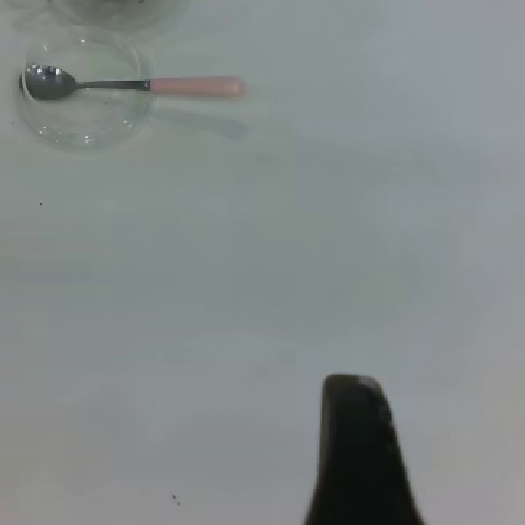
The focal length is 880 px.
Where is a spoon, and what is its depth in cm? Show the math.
Position in the image: (46, 81)
Endpoints: (20, 82), (243, 82)
Span in the image = 243 - 20 = 223 px
Real span ≈ 14.1 cm
Distance = focal length × real span / span in the image = 880 × 14.1 / 223 = 55.6 cm
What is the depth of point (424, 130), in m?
0.549
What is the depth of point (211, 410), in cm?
46.2
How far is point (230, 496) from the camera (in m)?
0.442
